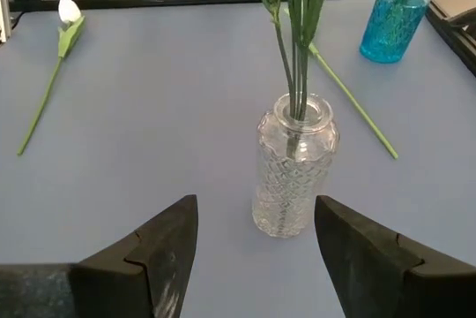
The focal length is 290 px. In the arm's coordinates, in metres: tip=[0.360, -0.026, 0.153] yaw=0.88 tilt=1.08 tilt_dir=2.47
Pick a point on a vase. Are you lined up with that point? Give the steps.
Vase: pixel (397, 16)
Going straight down, the gripper lands at: (251, 313)
Gap right in the image ~ 0.201 m
Gap up in the image ~ 0.328 m
Image right, in the arm's axes = (cos(yaw), sin(yaw)) = (cos(0.88), sin(0.88)) = (0.637, 0.771)
Image up, in the arm's axes = (-sin(yaw), cos(yaw)) = (-0.771, 0.637)
Move = gap right * image right + gap up * image up = 0.201 * (0.637, 0.771) + 0.328 * (-0.771, 0.637) = (-0.125, 0.364) m
New position = tip + move = (0.360, -0.026) + (-0.125, 0.364) = (0.235, 0.338) m
Length of the move = sqrt((-0.125)**2 + 0.364**2) = 0.385 m
Lined up (within 0.02 m)? 0.385 >= 0.02, so no
